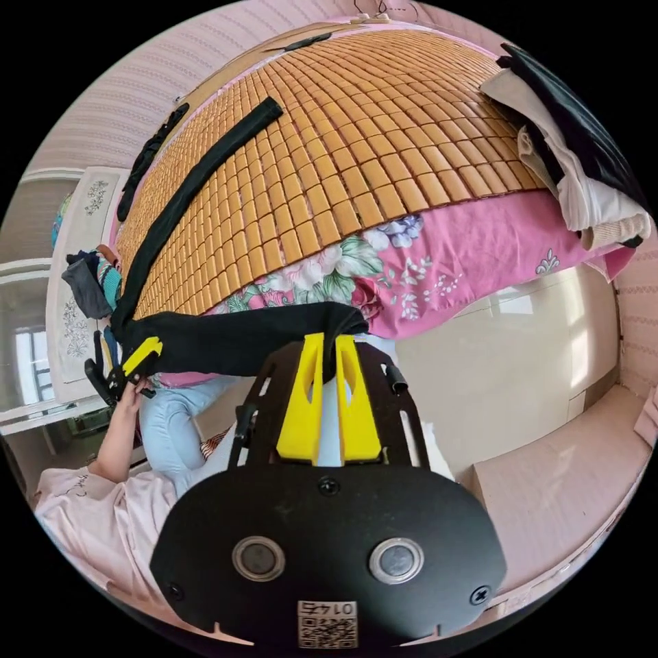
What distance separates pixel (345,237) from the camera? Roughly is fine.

17 centimeters

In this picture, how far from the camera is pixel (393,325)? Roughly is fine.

19 centimeters

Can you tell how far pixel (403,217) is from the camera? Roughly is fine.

15 centimeters

